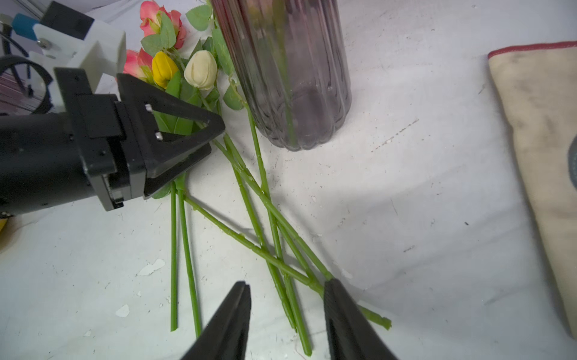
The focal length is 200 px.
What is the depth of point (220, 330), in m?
0.065
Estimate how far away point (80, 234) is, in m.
0.268
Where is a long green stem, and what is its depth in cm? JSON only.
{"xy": [181, 191], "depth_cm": 23.3}
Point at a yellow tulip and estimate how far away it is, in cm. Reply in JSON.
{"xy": [165, 69], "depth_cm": 27.9}
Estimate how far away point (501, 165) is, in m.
0.167
